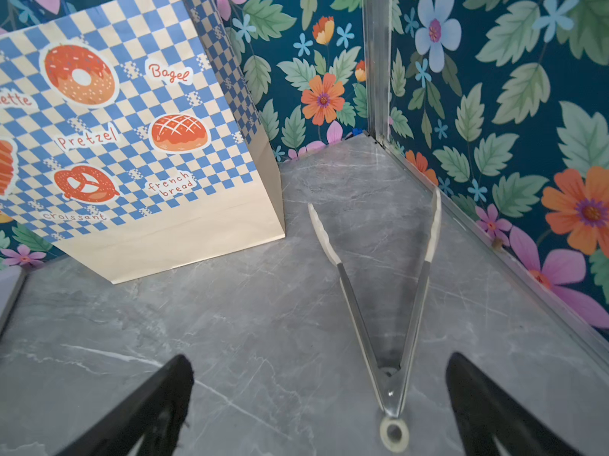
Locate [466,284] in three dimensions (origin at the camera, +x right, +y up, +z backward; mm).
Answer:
(183, -60, -282)

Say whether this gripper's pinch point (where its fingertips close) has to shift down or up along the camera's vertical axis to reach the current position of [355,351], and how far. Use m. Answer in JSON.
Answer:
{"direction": "down", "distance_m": 0.073}

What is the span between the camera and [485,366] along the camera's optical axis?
0.235m

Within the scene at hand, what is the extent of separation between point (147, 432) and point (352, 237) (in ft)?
1.019

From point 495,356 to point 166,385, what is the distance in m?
0.280

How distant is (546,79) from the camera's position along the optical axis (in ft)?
0.735

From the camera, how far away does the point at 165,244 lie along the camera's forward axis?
0.366m

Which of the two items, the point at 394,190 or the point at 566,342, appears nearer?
the point at 566,342

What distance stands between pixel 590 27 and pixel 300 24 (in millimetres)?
346

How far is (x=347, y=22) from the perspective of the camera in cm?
40.8

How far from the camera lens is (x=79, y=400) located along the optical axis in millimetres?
315

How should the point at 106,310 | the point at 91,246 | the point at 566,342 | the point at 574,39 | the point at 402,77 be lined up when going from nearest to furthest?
the point at 574,39 < the point at 566,342 < the point at 91,246 < the point at 106,310 < the point at 402,77

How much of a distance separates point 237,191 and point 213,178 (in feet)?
0.104

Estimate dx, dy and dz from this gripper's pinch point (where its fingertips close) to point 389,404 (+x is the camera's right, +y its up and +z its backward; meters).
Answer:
(0.071, -0.097, -0.128)

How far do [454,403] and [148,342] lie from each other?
35.6 centimetres

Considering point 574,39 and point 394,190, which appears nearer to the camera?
point 574,39

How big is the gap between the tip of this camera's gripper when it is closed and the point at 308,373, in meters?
0.196

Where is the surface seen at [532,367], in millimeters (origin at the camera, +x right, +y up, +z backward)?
(206, -119, -225)

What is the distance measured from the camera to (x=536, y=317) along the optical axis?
24.7 centimetres

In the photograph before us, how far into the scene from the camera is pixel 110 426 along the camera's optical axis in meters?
0.064

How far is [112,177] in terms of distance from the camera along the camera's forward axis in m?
0.279

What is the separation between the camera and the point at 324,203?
41.3 centimetres

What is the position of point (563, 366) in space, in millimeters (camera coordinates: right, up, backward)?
(230, -116, -220)

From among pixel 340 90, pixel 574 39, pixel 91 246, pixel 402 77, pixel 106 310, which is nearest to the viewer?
pixel 574 39

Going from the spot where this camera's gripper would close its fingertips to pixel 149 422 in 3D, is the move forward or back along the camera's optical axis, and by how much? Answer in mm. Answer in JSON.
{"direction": "back", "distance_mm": 25}

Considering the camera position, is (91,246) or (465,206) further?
(465,206)

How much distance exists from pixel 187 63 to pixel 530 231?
1.347 ft
